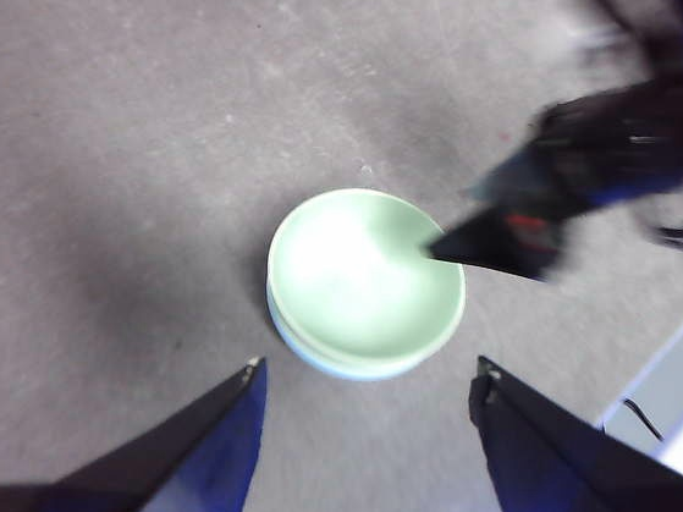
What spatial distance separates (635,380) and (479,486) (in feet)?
1.508

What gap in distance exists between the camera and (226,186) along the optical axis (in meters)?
0.492

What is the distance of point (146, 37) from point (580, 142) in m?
0.447

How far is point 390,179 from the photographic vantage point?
52.6 centimetres

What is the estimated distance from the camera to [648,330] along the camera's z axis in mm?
501

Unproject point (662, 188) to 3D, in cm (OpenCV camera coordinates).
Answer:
(14.5, -3.0, 24.5)

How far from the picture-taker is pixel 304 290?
1.406 ft

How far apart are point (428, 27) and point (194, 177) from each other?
32.9 cm

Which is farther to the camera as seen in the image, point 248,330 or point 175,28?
point 175,28

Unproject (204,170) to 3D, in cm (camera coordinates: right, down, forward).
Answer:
(-11.9, -7.5, 49.5)

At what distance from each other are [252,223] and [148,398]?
6.42 inches

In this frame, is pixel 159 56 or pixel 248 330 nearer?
pixel 248 330

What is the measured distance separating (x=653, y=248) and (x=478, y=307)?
0.692 feet

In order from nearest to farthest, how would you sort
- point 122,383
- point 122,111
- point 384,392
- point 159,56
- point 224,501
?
point 224,501, point 122,383, point 384,392, point 122,111, point 159,56

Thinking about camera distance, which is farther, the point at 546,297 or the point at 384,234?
the point at 546,297

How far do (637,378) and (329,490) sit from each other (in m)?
0.288

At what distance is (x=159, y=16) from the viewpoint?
56.5cm

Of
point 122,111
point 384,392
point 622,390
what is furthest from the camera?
point 122,111

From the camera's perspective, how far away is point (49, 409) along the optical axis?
0.387 m

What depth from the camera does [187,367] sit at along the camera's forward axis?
41.5cm

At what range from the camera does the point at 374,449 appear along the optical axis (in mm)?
412

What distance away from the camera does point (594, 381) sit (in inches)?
18.44

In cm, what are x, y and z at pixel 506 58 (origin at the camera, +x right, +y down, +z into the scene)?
(18.9, -22.7, 63.3)
